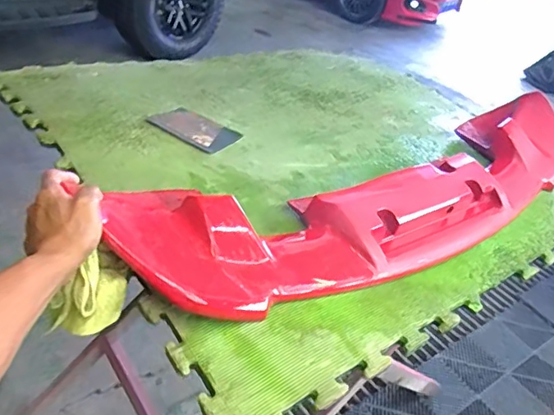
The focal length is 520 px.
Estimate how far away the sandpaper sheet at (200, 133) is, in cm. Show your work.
Edges: (146, 119), (242, 136)
Real size: about 18.4 cm
Size in the image = sqrt((242 - 146)^2 + (136 - 119)^2) = 97 px
Depth = focal length * real size / size in the image = 520 * 18.4 / 97 = 98.6 cm
